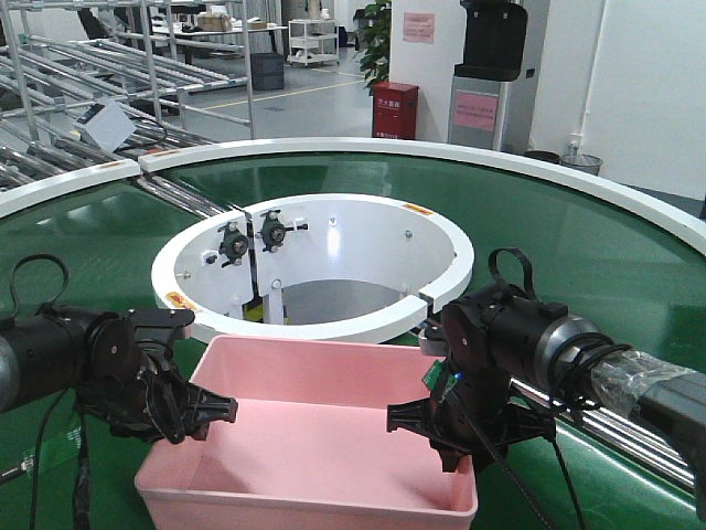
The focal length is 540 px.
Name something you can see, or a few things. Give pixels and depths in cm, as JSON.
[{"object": "grey control box", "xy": [107, 119], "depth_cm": 195.1}, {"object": "white inner conveyor ring", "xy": [297, 268], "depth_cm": 140.2}, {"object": "grey water dispenser", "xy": [494, 96], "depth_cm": 323.7}, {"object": "green curved conveyor belt", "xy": [608, 262], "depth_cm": 113.7}]
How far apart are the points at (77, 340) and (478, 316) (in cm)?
29.5
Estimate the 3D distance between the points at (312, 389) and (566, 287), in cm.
58.0
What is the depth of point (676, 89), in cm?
302.0
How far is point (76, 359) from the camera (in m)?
0.382
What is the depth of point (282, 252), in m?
1.362
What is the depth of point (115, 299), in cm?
99.5
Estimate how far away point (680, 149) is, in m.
3.145
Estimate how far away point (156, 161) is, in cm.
164.8
